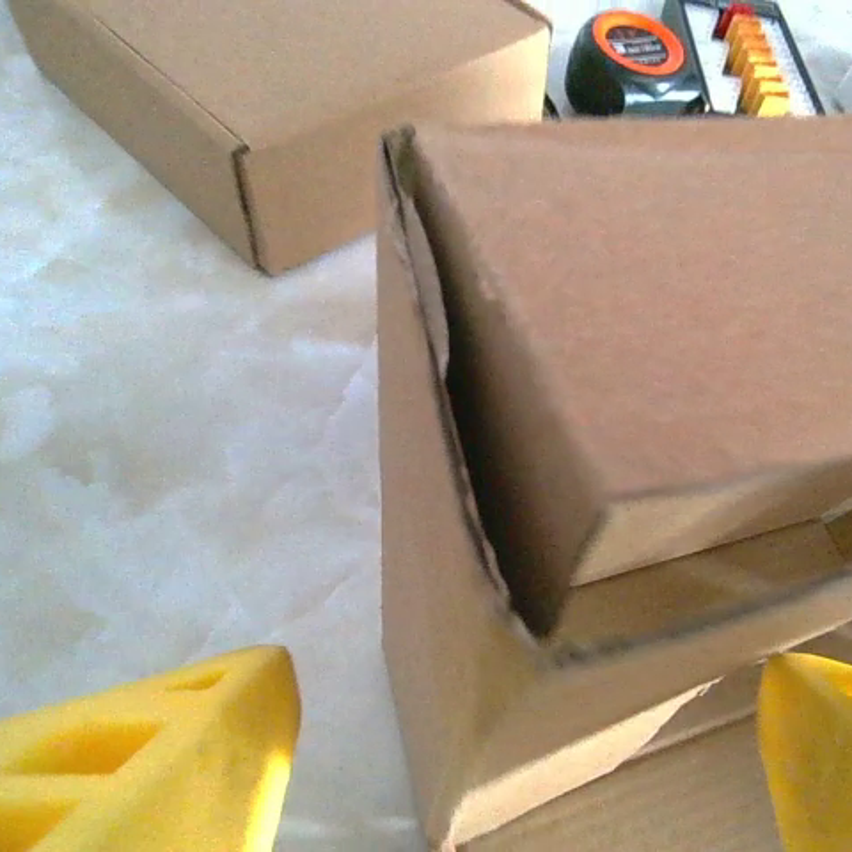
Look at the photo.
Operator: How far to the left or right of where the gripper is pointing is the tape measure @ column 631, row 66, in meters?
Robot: Close to 0.045 meters to the right.
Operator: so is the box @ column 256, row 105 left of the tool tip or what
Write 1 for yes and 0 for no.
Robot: 1
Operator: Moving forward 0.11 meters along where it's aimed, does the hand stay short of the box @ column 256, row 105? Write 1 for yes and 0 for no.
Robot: 1
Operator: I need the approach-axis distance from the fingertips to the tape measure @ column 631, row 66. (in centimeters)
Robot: 27.9 centimeters in the pointing direction.
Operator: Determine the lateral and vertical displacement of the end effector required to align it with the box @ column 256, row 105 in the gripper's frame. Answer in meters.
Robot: Shift 0.088 meters to the left and 0.068 meters up.
